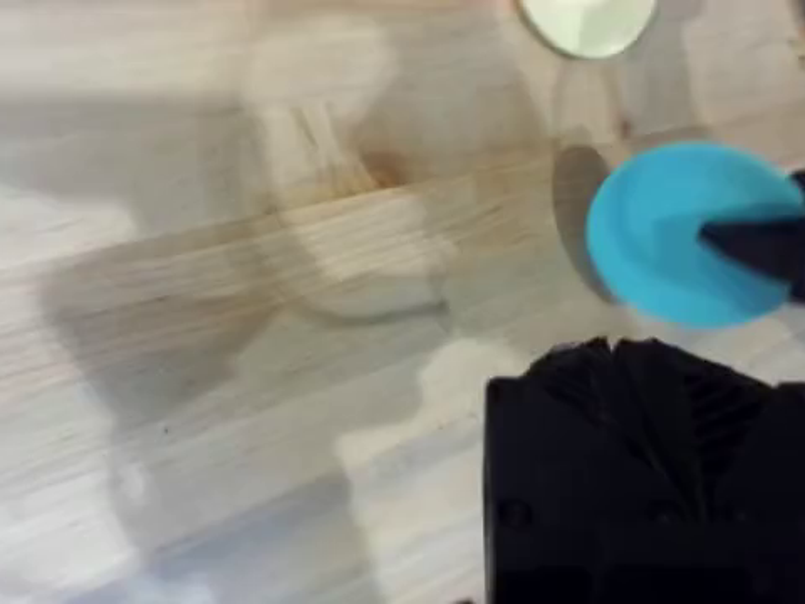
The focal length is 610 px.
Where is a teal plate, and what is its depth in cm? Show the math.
Location: (678, 227)
Edges: (673, 321), (712, 144)
Span in pixels = √((712 − 673)² + (321 − 144)²) = 181 px
Physical span ≈ 9.6 cm
Depth = focal length × physical span / span in pixels = 610 × 9.6 / 181 = 32.4 cm
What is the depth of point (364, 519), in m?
0.34
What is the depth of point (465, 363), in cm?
35.5
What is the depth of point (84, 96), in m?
0.24
